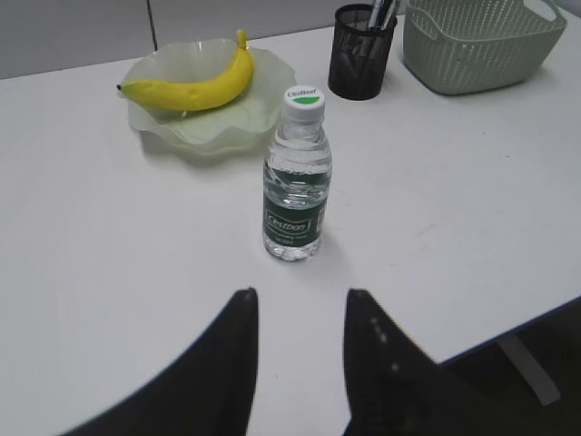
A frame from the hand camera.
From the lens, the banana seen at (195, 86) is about 22.2 inches away.
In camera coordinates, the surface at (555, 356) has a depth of 42.7 inches.
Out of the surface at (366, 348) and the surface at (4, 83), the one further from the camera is the surface at (4, 83).
